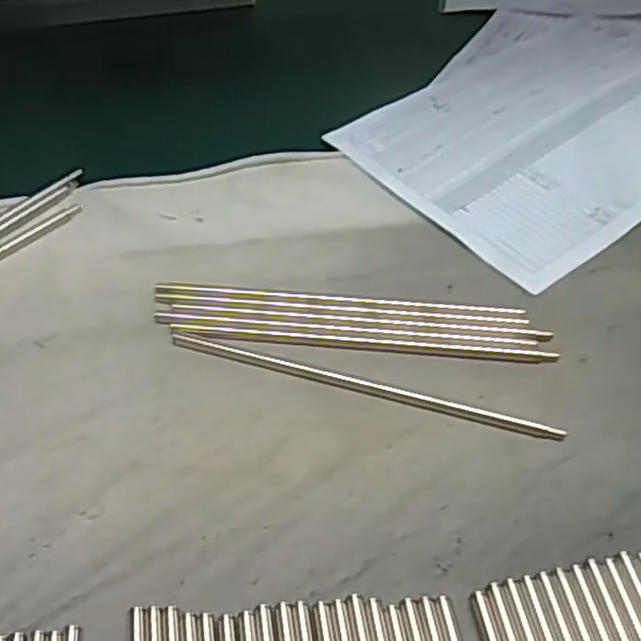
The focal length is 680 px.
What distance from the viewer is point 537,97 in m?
0.58

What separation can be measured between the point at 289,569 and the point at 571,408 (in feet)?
0.58

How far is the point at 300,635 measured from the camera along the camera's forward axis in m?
0.29

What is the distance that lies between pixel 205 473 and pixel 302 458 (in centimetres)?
5.2

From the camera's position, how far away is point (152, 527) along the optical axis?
329mm

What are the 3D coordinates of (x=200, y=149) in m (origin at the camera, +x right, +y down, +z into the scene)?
(-0.097, -0.133, 0.560)

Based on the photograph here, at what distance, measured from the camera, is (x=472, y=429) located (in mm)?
370

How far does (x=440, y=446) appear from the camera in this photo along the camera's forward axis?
14.22 inches

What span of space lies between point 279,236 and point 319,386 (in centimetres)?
13.7

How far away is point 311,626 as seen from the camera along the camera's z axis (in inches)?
11.53

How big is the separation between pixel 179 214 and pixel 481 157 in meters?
0.22

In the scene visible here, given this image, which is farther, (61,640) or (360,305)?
(360,305)

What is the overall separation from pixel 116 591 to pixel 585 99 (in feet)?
1.62

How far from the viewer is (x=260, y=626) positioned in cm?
29.2

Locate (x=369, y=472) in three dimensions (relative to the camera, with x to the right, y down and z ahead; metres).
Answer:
(0.025, 0.079, 0.348)

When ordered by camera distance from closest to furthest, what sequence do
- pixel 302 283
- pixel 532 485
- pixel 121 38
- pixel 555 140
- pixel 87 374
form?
pixel 532 485, pixel 87 374, pixel 302 283, pixel 555 140, pixel 121 38

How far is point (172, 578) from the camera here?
0.31m

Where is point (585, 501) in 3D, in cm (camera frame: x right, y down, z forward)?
(13.0, 9.0, 33.7)

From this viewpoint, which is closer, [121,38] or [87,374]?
[87,374]

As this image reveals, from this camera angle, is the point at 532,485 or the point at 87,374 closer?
the point at 532,485

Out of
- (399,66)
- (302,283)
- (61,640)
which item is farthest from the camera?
(399,66)

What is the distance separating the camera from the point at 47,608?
0.978ft

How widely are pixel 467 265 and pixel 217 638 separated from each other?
28.1cm
